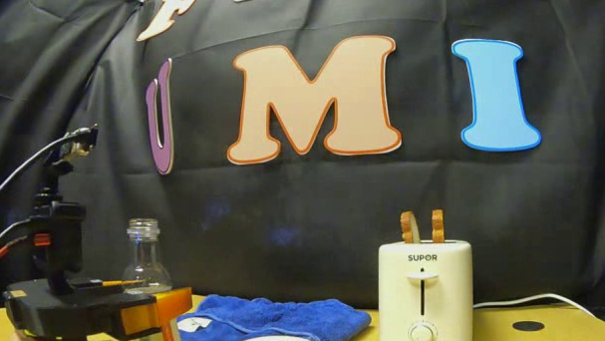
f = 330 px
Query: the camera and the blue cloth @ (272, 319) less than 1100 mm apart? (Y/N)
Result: Y
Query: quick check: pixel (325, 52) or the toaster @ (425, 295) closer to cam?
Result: That would be the toaster @ (425, 295).
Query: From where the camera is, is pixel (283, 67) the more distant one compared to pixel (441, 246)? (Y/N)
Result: Y
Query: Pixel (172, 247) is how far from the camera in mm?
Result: Approximately 798 mm.
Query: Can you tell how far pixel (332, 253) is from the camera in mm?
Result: I'd estimate 649 mm.
